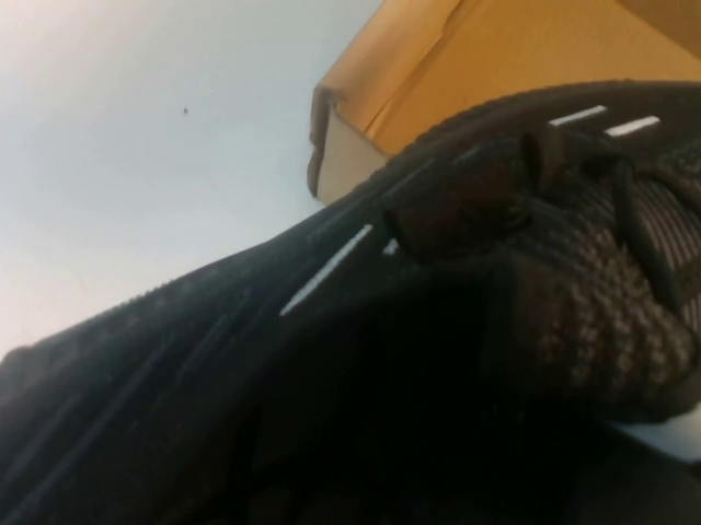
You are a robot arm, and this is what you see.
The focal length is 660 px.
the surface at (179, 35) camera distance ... 38.4 cm
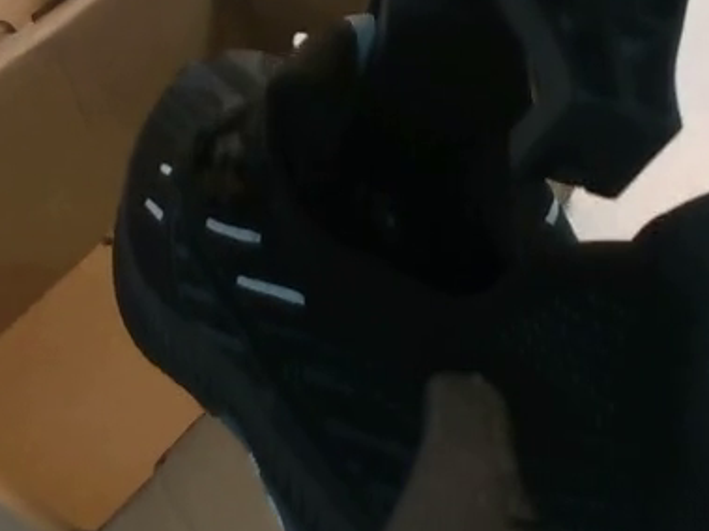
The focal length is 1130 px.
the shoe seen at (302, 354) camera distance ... 23.8 cm
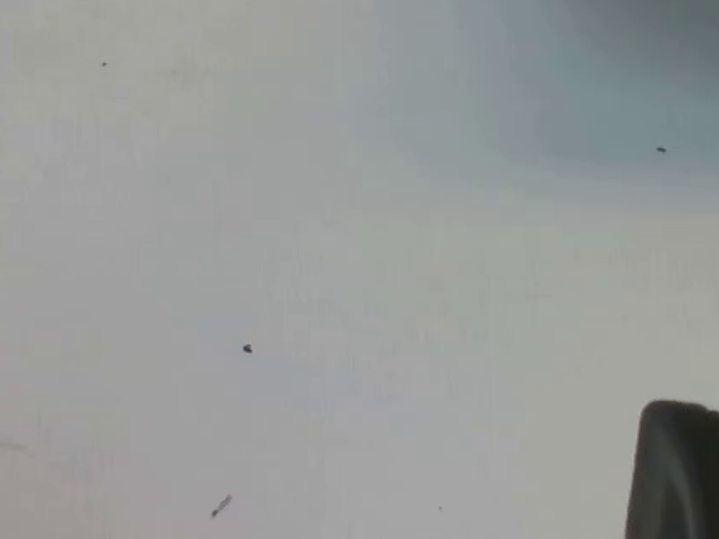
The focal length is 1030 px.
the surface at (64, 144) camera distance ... 34.5 cm
